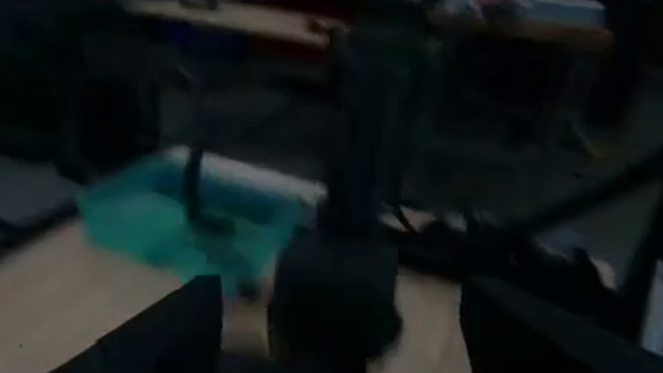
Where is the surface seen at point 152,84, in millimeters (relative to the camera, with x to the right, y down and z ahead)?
(-850, -481, 2584)

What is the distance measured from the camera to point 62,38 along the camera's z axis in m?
3.54

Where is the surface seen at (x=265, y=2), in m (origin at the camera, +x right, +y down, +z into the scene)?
(-0.485, -1.329, 4.028)

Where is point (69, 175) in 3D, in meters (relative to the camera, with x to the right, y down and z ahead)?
(-1.321, -0.056, 2.693)

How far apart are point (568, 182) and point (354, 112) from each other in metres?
3.42

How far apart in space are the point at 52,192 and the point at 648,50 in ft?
13.57

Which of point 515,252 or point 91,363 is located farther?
point 515,252

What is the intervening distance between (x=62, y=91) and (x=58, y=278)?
7.673 feet

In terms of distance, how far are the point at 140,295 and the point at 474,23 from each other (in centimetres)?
224.5

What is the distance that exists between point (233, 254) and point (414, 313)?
0.764 ft

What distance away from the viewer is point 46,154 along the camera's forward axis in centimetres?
279.8

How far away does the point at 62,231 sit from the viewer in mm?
733

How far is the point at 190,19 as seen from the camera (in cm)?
298.3

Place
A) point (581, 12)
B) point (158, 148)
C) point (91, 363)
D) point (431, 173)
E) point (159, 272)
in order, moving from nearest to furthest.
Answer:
point (91, 363) → point (159, 272) → point (581, 12) → point (158, 148) → point (431, 173)

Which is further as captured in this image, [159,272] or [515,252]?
[515,252]

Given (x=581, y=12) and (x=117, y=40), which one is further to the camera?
(x=117, y=40)

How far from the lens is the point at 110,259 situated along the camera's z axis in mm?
690

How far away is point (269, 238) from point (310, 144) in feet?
8.99

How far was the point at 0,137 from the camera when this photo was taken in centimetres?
283.5

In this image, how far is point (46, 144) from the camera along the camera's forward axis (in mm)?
2802

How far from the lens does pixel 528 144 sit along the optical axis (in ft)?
10.71

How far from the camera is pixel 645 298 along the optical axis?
2.158 ft

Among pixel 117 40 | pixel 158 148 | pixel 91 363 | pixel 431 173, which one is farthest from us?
pixel 117 40
